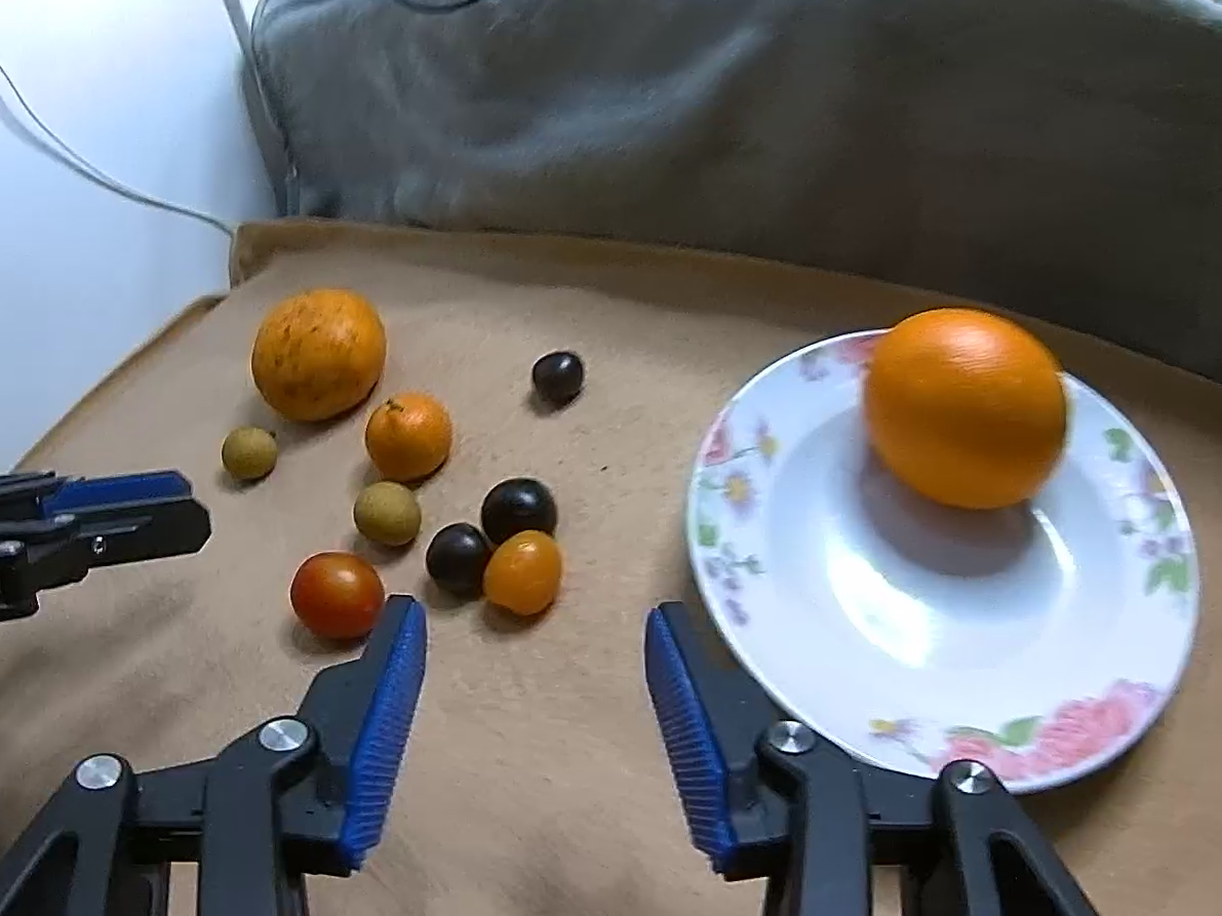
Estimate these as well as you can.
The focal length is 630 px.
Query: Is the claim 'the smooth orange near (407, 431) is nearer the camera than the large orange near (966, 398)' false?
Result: Yes.
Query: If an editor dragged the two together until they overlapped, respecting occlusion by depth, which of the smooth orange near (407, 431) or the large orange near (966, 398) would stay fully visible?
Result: The large orange.
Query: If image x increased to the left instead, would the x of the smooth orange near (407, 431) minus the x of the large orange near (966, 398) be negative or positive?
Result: Positive.
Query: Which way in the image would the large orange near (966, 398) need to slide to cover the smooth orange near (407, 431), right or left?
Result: Left.
